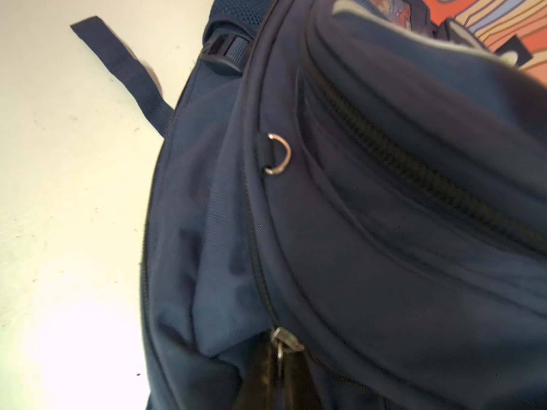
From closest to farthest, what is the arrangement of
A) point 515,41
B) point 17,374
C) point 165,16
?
point 17,374 → point 165,16 → point 515,41

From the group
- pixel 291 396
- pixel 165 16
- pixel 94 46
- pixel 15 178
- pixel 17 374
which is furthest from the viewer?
pixel 165 16

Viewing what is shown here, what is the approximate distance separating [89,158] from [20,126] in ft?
0.17

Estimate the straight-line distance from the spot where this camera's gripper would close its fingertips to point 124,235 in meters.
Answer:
0.15

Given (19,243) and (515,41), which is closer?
(19,243)

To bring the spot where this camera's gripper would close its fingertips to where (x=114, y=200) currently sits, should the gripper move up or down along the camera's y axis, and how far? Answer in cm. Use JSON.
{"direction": "up", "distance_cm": 5.4}

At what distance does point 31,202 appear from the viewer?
17.6 cm

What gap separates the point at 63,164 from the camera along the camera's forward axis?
0.19m

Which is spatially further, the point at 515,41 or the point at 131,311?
the point at 515,41

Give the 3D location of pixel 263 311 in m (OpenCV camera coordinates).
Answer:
(-0.004, 0.042, 0.098)

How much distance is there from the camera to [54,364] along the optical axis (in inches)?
6.35

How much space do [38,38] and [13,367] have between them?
0.785 feet

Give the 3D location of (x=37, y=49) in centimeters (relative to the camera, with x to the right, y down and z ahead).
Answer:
(-19.8, -12.3, 19.8)

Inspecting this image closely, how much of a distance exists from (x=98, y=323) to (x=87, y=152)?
126 mm

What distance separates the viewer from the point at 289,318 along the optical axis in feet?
0.32

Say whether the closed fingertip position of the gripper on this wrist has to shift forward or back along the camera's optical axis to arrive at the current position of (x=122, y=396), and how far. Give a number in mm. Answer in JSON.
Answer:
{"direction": "forward", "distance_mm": 72}

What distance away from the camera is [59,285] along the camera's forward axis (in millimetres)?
170

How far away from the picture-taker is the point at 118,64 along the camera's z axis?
20.3 centimetres

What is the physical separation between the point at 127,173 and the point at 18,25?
149 millimetres

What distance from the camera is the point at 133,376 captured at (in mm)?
170

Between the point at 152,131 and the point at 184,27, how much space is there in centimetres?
11.4

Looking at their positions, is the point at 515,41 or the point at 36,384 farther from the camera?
the point at 515,41

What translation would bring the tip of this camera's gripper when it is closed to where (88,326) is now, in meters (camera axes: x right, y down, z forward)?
(-0.135, 0.032, 0.075)

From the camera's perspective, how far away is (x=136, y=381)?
170 millimetres

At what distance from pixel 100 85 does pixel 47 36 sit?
0.191ft

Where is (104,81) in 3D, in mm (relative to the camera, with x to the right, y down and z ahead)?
(-149, -102, 206)

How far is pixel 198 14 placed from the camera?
9.57 inches
